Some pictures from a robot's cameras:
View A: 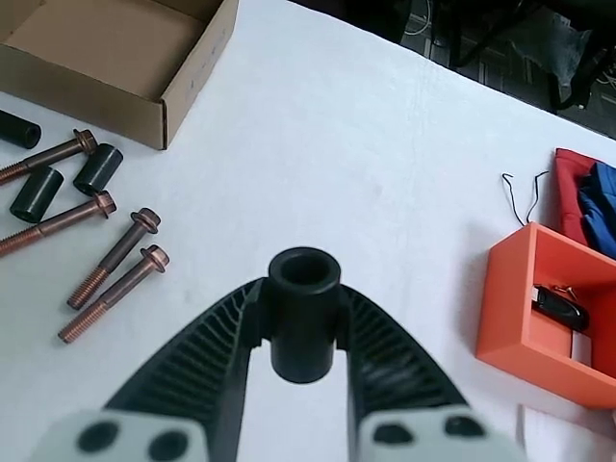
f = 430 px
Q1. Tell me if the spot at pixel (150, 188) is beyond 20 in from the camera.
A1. no

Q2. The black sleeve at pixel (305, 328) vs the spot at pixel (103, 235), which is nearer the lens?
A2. the black sleeve at pixel (305, 328)

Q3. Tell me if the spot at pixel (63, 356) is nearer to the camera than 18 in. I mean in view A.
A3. yes

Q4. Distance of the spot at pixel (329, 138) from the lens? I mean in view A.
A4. 14.9 in

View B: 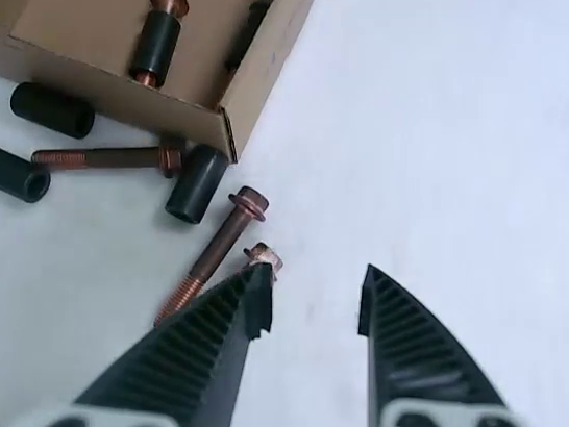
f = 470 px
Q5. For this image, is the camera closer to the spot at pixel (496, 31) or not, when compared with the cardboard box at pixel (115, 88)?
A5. no

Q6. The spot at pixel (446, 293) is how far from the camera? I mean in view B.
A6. 8.4 in

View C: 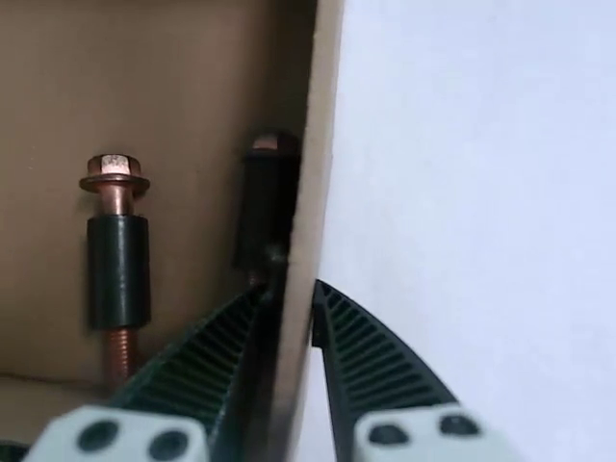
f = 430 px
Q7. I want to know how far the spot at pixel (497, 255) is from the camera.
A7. 6.1 in

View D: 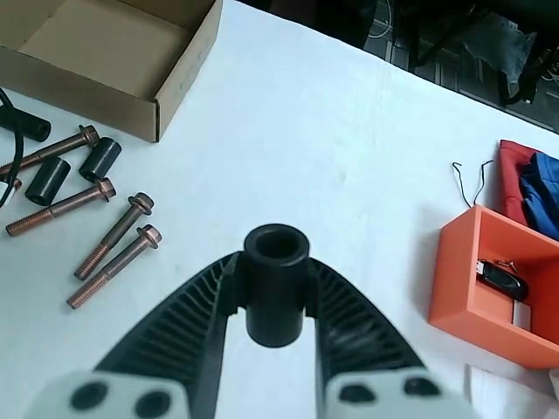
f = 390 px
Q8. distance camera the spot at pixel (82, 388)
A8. 3.1 in

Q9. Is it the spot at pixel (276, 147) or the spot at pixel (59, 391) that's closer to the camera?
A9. the spot at pixel (59, 391)

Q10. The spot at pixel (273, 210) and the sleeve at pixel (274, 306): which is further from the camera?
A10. the spot at pixel (273, 210)

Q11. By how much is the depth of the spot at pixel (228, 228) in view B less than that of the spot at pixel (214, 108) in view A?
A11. 5.9 in

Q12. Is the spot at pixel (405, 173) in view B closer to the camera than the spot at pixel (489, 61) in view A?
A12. yes

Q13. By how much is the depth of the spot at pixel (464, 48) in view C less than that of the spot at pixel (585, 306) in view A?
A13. 7.7 in

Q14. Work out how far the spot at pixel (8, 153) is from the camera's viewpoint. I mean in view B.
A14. 8.8 in

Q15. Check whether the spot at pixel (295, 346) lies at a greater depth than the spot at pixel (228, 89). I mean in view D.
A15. no

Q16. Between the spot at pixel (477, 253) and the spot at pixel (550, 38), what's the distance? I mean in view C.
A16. 3.4 in

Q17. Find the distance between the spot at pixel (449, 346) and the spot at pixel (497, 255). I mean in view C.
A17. 1.4 in

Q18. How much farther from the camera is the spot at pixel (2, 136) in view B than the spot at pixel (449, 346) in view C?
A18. 3.2 in

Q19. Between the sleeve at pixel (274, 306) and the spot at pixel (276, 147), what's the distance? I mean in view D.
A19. 10.1 in

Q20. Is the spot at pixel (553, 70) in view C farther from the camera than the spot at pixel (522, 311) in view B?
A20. no

